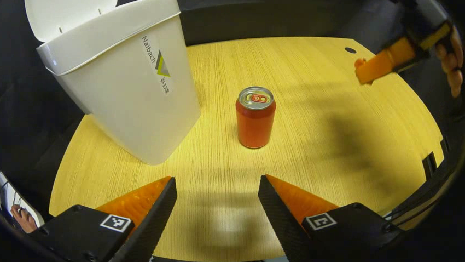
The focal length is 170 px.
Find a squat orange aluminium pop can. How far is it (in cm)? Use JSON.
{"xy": [256, 106], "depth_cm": 23.2}
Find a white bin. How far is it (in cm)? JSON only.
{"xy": [112, 51], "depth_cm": 15.2}
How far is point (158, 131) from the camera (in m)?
0.266
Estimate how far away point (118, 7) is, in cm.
13.2
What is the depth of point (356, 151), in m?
0.253
